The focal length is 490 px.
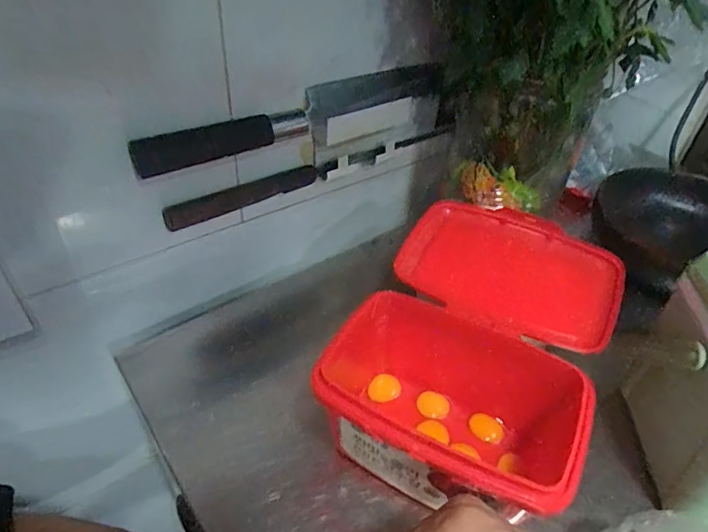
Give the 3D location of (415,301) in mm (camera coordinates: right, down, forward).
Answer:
(46, 27, 367)

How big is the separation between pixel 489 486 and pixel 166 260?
0.32 metres

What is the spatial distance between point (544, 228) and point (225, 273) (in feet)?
0.99

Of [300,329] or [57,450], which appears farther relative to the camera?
[300,329]

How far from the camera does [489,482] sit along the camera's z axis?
0.865ft

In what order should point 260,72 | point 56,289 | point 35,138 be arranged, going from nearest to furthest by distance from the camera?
point 35,138 → point 56,289 → point 260,72

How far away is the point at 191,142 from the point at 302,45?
0.14m

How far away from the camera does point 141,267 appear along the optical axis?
42.2 cm

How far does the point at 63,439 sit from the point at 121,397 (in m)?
0.07

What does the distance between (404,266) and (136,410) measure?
342 millimetres

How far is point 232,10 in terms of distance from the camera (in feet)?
1.03

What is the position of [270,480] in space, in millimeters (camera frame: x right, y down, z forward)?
(-110, 284, 650)

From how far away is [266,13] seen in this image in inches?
13.35

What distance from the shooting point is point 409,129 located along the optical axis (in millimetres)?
496

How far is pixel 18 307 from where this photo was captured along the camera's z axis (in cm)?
38.0

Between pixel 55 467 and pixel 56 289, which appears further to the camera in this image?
pixel 55 467

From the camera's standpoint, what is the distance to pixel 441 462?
0.889 feet

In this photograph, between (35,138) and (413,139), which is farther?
(413,139)

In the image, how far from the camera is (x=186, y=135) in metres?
0.37

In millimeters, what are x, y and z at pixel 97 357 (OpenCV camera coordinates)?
(-239, 85, 458)

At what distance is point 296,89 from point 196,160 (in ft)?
0.56

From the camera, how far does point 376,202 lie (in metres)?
0.56

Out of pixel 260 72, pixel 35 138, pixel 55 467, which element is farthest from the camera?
pixel 55 467
